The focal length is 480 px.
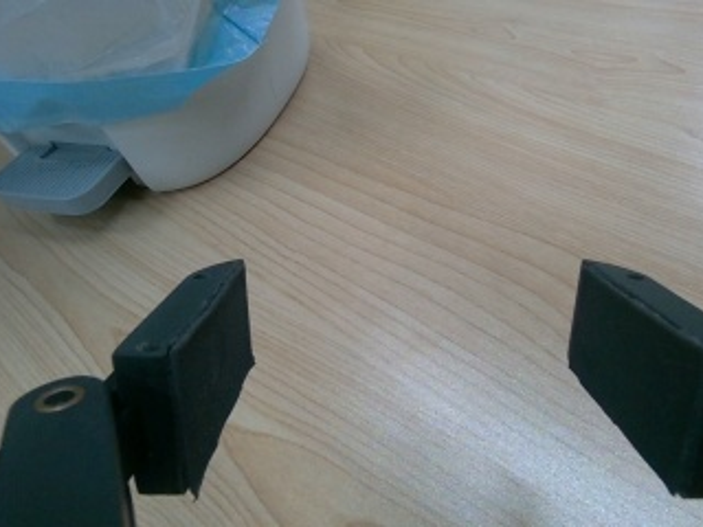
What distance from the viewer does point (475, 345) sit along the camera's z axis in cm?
17.4

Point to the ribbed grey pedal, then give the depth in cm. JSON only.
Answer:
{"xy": [58, 174], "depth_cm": 24.6}

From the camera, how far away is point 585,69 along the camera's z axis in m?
0.266

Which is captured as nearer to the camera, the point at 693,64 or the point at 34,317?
the point at 34,317

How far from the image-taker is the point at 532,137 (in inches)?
9.40

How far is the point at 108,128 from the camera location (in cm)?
22.4

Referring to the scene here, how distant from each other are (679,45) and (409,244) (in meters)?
0.207

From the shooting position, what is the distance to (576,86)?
25.8cm

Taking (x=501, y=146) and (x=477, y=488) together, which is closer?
(x=477, y=488)

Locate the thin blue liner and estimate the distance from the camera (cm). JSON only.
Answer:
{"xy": [110, 84], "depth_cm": 20.1}

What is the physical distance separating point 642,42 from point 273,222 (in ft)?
0.784

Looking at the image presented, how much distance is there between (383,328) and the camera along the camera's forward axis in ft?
0.611

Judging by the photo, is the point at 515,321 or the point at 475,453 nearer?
the point at 475,453

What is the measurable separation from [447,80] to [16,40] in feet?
0.693

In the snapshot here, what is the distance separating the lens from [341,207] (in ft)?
0.763

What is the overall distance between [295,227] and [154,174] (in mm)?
81

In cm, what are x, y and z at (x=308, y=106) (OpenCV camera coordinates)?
(-2.6, -9.6, 29.2)

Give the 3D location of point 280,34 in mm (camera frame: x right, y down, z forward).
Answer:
(-39, -127, 265)

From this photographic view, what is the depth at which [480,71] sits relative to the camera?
28.4 cm
